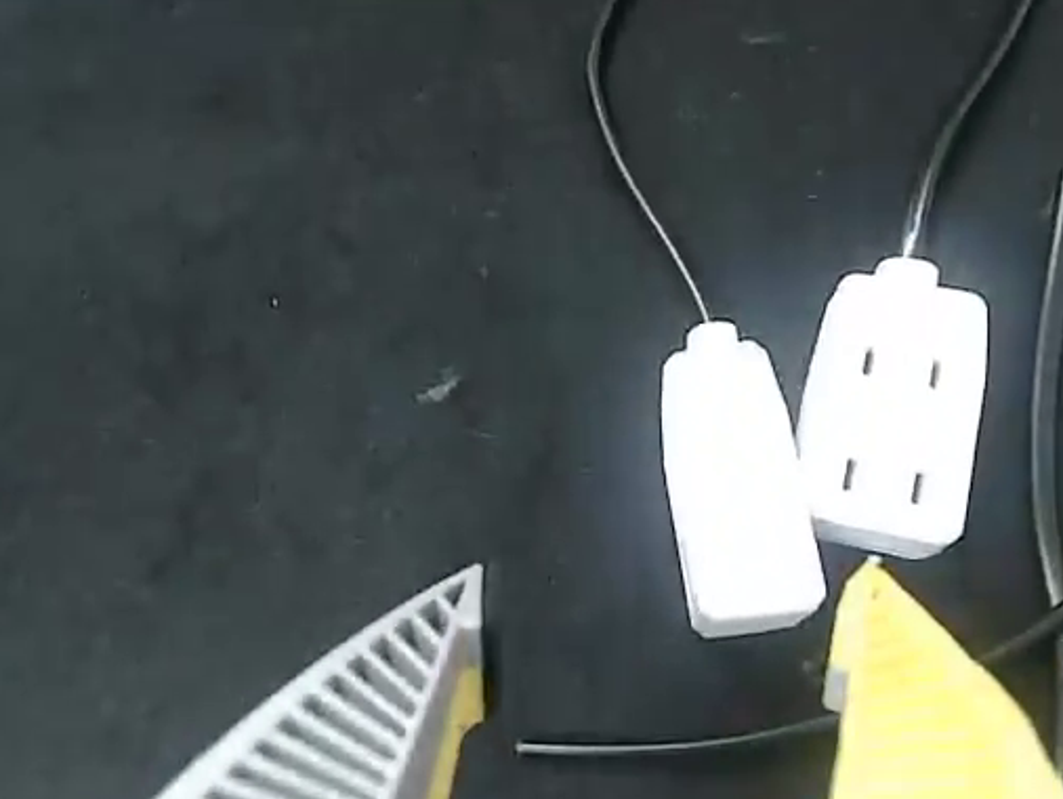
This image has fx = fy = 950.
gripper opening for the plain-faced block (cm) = 2
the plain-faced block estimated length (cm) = 5
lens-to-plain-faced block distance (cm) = 15
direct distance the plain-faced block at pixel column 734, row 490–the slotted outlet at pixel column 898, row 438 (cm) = 3
